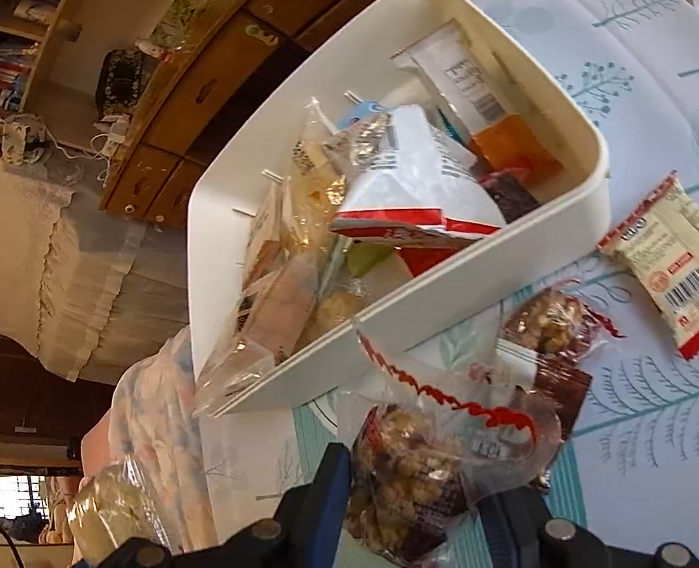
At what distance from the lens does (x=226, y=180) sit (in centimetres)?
40.0

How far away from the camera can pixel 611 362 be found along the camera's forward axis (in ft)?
0.594

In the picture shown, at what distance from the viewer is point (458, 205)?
0.602 feet

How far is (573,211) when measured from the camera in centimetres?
14.5

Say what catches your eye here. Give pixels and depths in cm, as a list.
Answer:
- brown-and-white wrapper [554,383]: 17.5 cm
- cream-and-red barcoded packet [687,266]: 15.0 cm
- red hem [395,217]: 17.2 cm

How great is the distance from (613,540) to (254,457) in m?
0.337

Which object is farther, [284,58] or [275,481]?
[284,58]

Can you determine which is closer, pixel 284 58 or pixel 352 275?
pixel 352 275

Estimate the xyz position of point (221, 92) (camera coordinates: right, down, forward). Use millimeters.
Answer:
(-354, -520, 950)

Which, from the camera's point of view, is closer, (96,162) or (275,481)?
(275,481)

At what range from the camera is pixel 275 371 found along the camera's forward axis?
23.3 cm

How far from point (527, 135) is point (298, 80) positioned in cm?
20.3

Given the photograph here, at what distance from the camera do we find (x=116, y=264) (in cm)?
132.8

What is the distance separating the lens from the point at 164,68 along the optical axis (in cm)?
105.4

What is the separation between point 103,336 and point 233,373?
1898 millimetres

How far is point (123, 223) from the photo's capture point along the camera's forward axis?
4.412ft

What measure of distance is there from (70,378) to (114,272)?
1379mm

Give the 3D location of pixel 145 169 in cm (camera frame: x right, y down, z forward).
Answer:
(-65.3, -38.2, 111.9)
